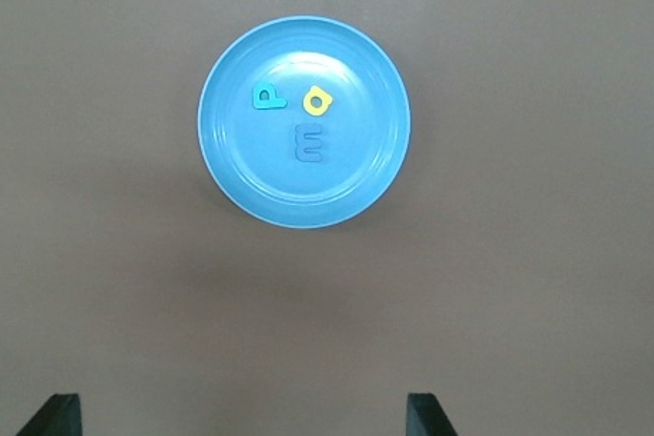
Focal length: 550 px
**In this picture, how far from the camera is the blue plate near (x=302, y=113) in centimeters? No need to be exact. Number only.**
53

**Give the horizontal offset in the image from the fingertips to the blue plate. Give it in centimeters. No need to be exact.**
right by 3

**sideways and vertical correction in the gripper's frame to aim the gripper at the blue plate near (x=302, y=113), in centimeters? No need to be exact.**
right by 3 and up by 11

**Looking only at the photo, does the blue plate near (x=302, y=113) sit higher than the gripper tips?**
yes

